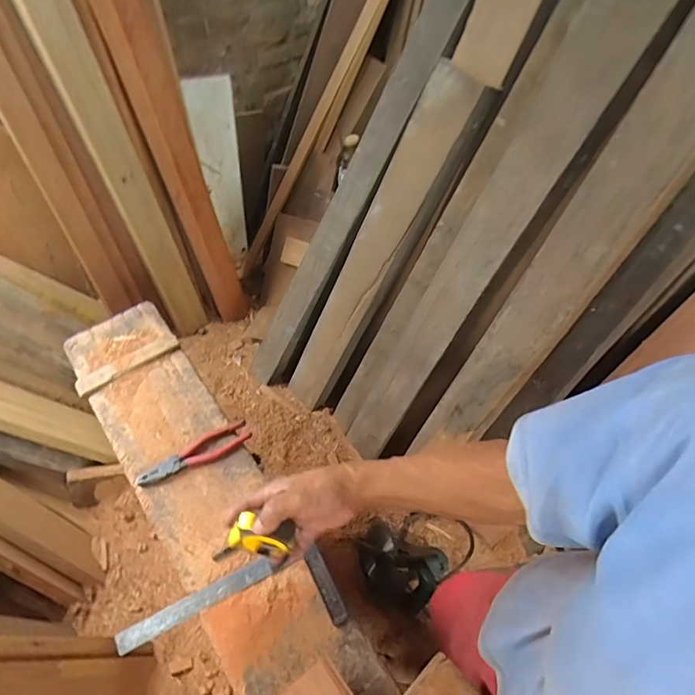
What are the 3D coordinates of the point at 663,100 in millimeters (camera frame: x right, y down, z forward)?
(436, -341, 679)

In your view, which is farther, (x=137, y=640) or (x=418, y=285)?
(x=418, y=285)

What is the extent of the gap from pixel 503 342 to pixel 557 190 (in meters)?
0.288

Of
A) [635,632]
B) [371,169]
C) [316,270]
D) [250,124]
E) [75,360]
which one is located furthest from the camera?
[250,124]

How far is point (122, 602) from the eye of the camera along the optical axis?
3.326 feet

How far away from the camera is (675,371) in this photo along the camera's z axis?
272mm

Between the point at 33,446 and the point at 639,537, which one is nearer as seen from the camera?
the point at 639,537

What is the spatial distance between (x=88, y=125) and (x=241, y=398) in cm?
79.0

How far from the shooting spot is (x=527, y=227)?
89.1cm

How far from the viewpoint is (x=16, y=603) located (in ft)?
3.219

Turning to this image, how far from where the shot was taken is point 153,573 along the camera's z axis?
1.052 m

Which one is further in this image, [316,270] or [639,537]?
[316,270]

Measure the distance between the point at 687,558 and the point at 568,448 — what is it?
0.454 ft

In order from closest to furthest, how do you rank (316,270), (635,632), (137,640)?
(635,632), (137,640), (316,270)

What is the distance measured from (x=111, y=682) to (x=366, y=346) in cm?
90.0

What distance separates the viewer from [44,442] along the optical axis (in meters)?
1.072

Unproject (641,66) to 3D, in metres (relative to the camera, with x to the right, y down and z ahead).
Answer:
(0.479, -0.458, 0.804)

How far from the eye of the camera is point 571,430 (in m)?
0.378

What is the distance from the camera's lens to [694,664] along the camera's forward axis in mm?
226

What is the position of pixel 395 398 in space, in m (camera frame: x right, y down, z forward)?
(0.124, 0.132, 1.230)

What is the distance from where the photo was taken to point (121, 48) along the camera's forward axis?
1.028 meters

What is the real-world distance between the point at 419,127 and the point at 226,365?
35.87 inches

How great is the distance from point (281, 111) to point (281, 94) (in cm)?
5.6
